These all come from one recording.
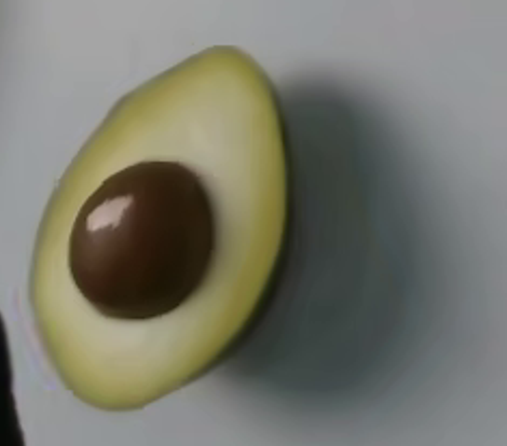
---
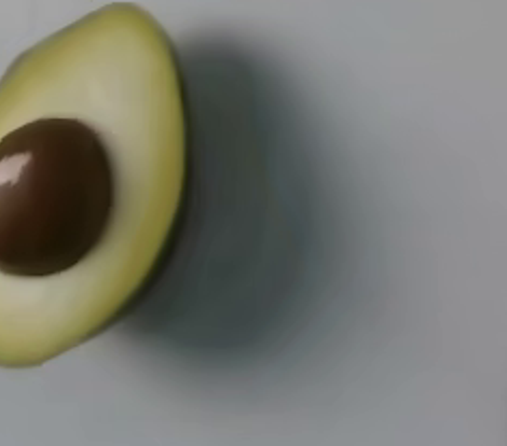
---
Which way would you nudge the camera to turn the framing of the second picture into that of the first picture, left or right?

Left

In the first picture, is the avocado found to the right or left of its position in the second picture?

Right

